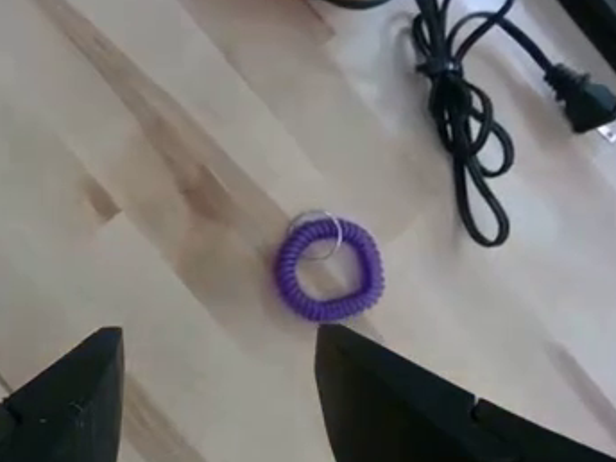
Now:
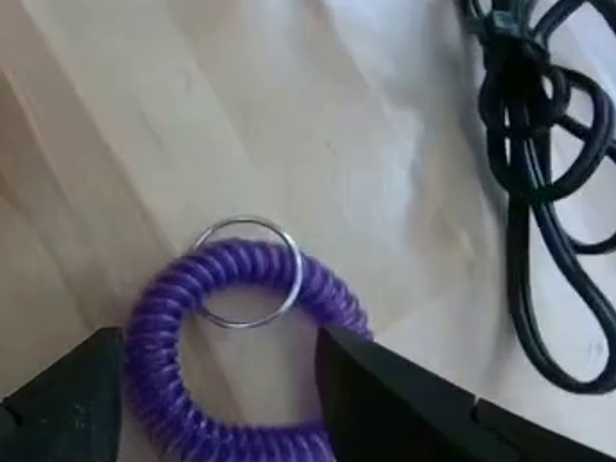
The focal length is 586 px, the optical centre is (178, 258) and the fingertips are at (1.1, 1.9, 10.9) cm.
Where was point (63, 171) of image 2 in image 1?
[241, 202]
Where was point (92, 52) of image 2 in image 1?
[236, 138]
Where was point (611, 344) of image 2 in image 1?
[500, 224]
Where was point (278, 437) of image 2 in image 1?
[346, 300]
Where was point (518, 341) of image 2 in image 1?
[464, 225]
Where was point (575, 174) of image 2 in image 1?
[479, 141]
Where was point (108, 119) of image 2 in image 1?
[252, 171]
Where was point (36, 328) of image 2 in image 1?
[254, 276]
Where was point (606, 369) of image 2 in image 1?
[498, 234]
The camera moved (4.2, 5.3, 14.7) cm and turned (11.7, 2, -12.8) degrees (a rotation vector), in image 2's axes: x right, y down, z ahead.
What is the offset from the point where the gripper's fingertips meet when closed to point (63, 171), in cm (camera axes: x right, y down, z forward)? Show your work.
Match in image 1: (241, 202)
Lens distortion: small
Without the rotation = (241, 202) rotated by (-11.7, -2, 12.8) degrees = (218, 334)
Parallax in y = 334 - 171 = 163 px
Pixels from centre = 334 - 258 = 76 px
Depth = (focal length * move down - pixels from centre * move ahead) / parallax = (586 * 5.3 - 76 * 14.7) / 163 = (3105.8 - 1117.2) / 163 = 1988.6 / 163 = 12.2 cm
Right of the camera = (x - centre x) * depth / focal length = (63 - 178) * 12.2 / 586 = -2.4 cm
Down from the camera = (y - centre y) * depth / focal length = (171 - 258) * 12.2 / 586 = -1.8 cm
From the fingertips = (right, down, depth) - fingertips = (-2.4, -1.8, 12.2) - (1.1, 1.9, 10.9) = (-3.5, -3.7, 1.3) cm
Between the fingers? no
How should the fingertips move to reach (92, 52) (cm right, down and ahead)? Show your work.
Match in image 1: (236, 138)
Lens distortion: small
Without the rotation = (236, 138) rotated by (-11.7, -2, 12.8) degrees = (226, 272)
Parallax in y = 272 - 52 = 220 px
Pixels from centre = 272 - 258 = 14 px
Depth = (focal length * move down - pixels from centre * move ahead) / parallax = (586 * 5.3 - 14 * 14.7) / 220 = (3105.8 - 205.8) / 220 = 2900 / 220 = 13.2 cm
Right of the camera = (x - centre x) * depth / focal length = (92 - 178) * 13.2 / 586 = -1.9 cm
Down from the camera = (y - centre y) * depth / focal length = (52 - 258) * 13.2 / 586 = -4.6 cm
From the fingertips = (right, down, depth) - fingertips = (-1.9, -4.6, 13.2) - (1.1, 1.9, 10.9) = (-3.0, -6.5, 2.3) cm
Between the fingers? no
